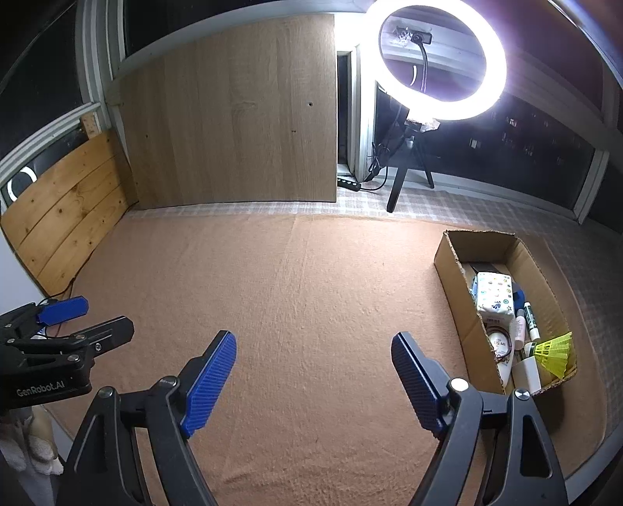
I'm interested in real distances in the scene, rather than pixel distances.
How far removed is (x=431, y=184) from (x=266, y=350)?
535 mm

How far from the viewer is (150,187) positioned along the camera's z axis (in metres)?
0.51

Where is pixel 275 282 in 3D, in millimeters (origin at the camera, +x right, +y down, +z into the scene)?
(-55, 18, 351)

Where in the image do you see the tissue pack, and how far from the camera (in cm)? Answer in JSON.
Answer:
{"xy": [493, 292], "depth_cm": 24.5}

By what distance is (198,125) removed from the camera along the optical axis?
1.341 feet

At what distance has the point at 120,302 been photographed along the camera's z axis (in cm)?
33.5

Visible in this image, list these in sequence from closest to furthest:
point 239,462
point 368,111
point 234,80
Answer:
1. point 239,462
2. point 234,80
3. point 368,111

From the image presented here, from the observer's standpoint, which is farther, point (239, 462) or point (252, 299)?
point (252, 299)

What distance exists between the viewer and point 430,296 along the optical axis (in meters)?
0.32

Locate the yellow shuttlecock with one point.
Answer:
(555,352)

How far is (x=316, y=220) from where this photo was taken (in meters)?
0.44

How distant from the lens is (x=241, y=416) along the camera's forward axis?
0.730 ft

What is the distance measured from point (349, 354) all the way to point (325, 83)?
0.45 metres

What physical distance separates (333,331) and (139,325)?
301 millimetres

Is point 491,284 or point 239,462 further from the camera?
point 491,284

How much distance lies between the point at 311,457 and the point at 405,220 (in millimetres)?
420

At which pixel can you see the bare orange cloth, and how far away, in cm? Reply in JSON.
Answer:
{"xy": [292, 296], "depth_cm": 33.2}

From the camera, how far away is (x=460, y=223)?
43.3 centimetres

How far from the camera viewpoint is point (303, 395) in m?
0.24

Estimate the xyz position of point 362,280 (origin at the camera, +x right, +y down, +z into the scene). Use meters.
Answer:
(0.073, 0.014, 0.344)

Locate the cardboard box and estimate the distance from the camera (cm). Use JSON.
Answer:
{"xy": [454, 280], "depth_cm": 28.6}
